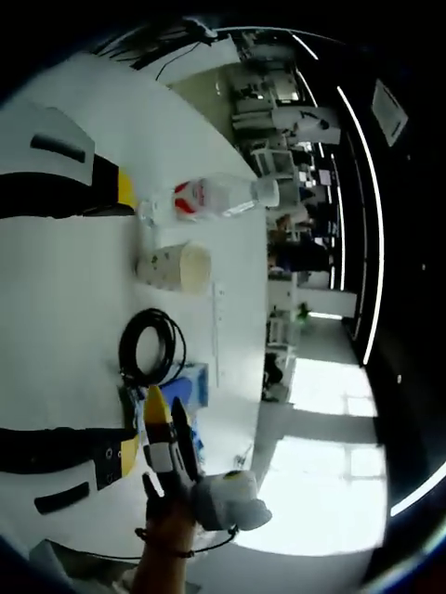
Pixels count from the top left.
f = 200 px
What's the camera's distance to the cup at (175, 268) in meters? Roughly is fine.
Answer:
I'd estimate 0.2 m.
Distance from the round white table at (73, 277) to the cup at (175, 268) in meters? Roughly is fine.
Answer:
My estimate is 0.1 m.
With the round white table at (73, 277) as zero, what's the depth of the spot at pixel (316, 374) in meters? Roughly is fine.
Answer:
3.5 m.
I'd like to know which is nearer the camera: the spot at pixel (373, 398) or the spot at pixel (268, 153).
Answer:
Pretty sure it's the spot at pixel (268, 153).
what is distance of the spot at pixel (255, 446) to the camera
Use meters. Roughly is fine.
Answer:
The spot at pixel (255, 446) sits about 2.2 m away.
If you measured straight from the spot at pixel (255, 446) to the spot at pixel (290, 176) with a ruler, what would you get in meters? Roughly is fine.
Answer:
3.8 m or so.
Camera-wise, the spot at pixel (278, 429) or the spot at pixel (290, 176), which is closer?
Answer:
The spot at pixel (278, 429) is closest.
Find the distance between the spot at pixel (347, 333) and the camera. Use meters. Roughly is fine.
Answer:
About 5.1 m.
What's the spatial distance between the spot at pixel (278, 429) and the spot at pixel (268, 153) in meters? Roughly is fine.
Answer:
approx 3.3 m
